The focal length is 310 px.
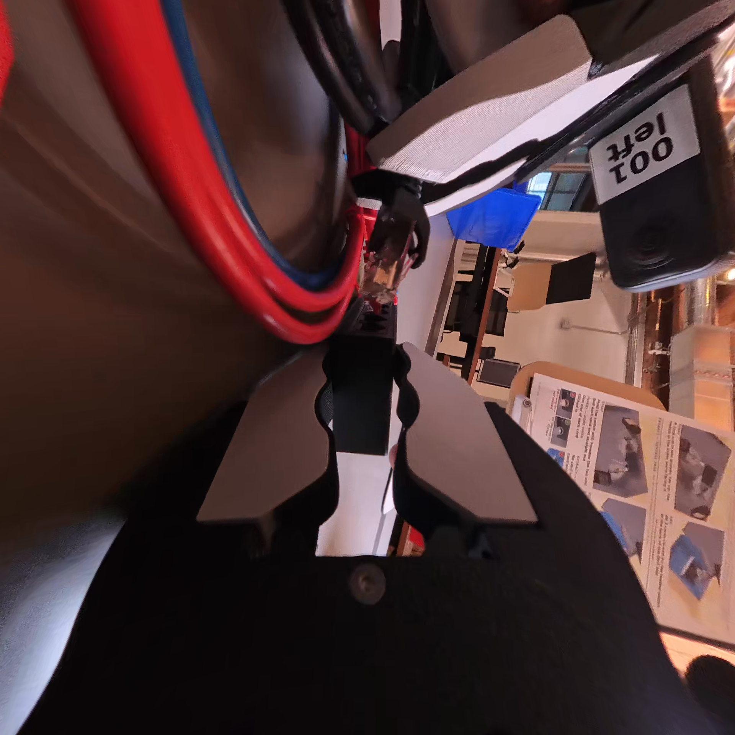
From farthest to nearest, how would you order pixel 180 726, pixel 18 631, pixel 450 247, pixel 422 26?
pixel 450 247 → pixel 422 26 → pixel 18 631 → pixel 180 726

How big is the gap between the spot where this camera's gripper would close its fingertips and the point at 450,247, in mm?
469

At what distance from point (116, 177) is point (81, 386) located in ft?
0.134

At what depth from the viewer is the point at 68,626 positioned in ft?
0.223

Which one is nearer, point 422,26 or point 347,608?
point 347,608

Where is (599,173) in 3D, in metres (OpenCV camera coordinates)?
(0.121, -0.101, 0.161)

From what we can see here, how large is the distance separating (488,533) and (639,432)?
541 millimetres

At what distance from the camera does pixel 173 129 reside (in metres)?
0.042

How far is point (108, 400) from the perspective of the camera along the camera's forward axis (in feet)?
0.217

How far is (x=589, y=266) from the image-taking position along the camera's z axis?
1.810 metres

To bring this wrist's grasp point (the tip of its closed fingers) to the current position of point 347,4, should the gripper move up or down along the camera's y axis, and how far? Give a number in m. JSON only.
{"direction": "up", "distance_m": 0.050}

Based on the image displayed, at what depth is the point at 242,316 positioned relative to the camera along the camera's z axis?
3.87 inches

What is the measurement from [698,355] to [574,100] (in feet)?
12.658

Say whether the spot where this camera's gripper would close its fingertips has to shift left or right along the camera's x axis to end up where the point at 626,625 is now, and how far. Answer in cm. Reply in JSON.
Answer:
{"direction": "right", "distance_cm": 4.1}

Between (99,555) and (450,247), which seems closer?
(99,555)

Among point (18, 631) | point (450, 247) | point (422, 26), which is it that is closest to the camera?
point (18, 631)

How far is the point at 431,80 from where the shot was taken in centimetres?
9.0

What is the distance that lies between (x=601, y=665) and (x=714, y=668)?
6.376 feet

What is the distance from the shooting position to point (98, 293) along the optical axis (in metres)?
0.060

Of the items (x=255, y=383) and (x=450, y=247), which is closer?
(x=255, y=383)

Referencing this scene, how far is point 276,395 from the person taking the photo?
0.096 metres

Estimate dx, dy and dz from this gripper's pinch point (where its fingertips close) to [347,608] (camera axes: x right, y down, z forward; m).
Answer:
(-0.003, 0.045, -0.097)

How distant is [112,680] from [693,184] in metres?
0.227

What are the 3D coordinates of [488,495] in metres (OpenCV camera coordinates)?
(0.026, 0.028, 0.067)

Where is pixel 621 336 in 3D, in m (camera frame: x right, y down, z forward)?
(3.679, -0.453, 4.473)

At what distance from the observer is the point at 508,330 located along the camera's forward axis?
4.870 meters

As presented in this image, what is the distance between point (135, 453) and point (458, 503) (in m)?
0.076
